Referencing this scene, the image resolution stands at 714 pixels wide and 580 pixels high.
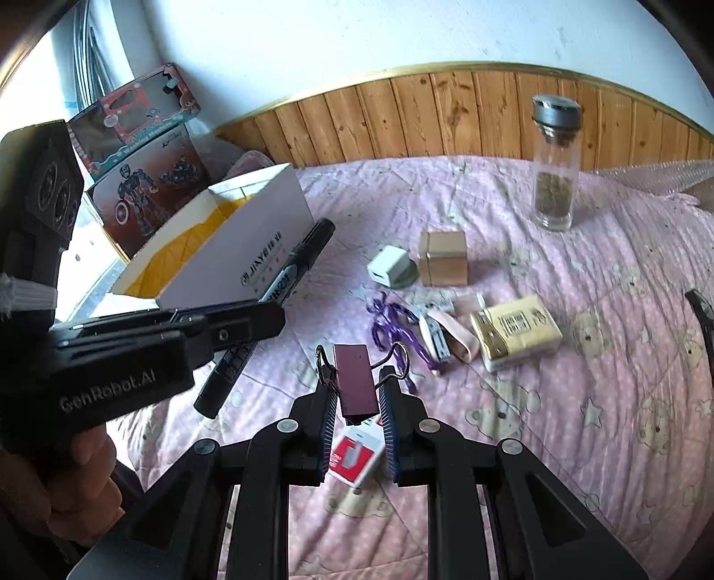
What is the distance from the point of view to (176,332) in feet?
0.238

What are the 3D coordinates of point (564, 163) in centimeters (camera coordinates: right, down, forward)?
(26.7, -17.8, 24.3)

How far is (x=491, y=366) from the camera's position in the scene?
0.204 metres

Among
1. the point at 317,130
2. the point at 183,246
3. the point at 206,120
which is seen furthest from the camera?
the point at 206,120

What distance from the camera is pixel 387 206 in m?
0.448

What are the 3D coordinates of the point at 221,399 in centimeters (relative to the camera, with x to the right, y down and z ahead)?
(-6.8, 4.9, 12.0)

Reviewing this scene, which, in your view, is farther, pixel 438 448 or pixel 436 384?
pixel 436 384

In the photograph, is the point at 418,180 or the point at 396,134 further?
the point at 396,134

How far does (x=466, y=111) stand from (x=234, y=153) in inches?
28.65

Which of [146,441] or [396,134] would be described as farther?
[396,134]

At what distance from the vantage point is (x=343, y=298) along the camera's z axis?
324mm

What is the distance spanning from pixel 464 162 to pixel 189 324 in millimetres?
586

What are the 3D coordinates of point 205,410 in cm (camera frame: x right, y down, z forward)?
(-7.5, 5.4, 11.4)

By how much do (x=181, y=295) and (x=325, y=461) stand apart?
247 mm

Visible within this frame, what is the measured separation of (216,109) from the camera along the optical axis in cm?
68.8

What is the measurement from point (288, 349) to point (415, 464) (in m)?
0.243

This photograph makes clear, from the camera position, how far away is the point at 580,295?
22.8 centimetres

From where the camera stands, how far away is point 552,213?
0.299 meters

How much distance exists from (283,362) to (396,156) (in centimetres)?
56.6

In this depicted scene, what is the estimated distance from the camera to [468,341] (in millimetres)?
216

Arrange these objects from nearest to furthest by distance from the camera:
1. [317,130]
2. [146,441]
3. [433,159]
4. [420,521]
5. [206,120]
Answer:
[420,521] < [146,441] < [433,159] < [317,130] < [206,120]

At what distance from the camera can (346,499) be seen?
17.2 centimetres

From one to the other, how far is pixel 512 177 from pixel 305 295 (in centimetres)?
43.5
